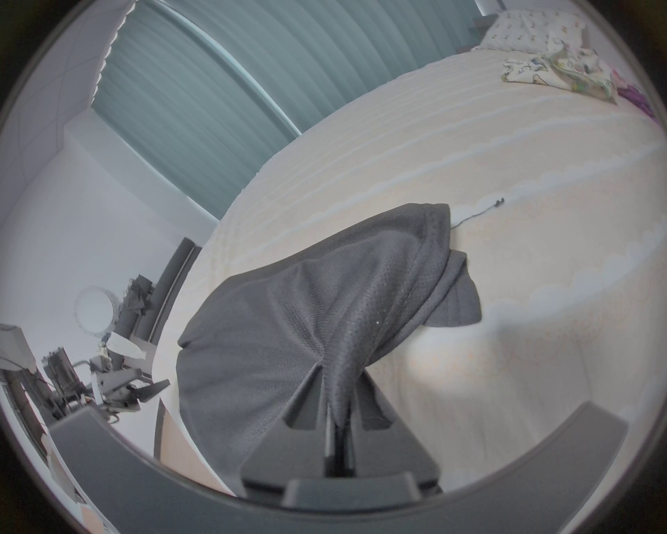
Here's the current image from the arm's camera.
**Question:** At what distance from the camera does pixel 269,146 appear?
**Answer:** 53.7 inches.

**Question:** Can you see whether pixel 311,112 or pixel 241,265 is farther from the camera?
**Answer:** pixel 311,112

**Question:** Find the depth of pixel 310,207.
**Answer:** I'd estimate 9.8 inches.

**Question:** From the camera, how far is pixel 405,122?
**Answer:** Depth: 9.3 inches.

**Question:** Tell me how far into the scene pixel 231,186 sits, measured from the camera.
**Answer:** I'd say 66.9 inches.

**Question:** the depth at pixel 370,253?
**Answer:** It's roughly 4.4 inches from the lens.

